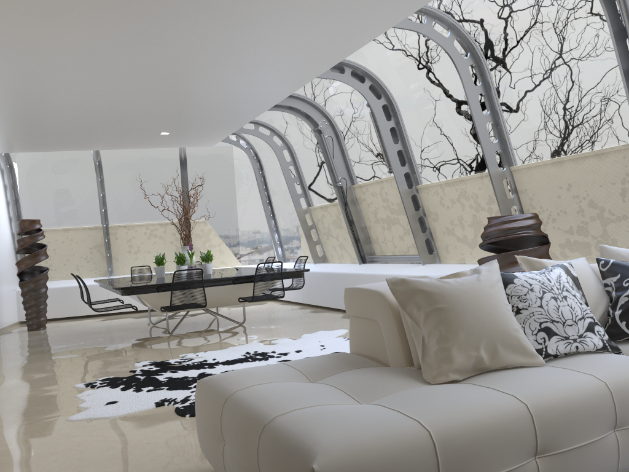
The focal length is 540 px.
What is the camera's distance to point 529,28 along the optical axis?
15.9 feet

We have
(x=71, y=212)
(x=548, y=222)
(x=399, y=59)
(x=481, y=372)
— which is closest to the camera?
(x=481, y=372)

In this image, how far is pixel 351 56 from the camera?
6355 millimetres

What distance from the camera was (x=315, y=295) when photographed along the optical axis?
9.15 metres

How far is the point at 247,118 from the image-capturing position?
300 inches

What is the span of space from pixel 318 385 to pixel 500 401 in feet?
2.63

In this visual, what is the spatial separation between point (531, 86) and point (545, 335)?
10.6 ft

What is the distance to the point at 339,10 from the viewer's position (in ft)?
13.9

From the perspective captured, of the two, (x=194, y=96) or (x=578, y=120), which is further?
(x=194, y=96)

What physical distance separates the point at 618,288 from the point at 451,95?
11.6ft

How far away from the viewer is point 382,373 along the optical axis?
250 cm

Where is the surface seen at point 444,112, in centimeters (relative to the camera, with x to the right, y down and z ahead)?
(146, -139, 613)

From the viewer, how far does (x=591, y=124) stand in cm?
470

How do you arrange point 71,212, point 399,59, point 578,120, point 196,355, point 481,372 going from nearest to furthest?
point 481,372, point 578,120, point 196,355, point 399,59, point 71,212

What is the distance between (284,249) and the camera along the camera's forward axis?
11440 millimetres

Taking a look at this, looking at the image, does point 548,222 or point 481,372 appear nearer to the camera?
point 481,372

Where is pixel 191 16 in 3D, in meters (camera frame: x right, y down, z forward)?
(-0.94, -1.67, 4.16)

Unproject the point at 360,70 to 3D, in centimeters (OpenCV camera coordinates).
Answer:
(56, -201, 663)

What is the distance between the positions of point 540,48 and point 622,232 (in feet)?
5.80

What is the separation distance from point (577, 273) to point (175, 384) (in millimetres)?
3218

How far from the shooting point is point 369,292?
2961 millimetres

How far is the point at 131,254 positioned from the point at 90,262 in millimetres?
781
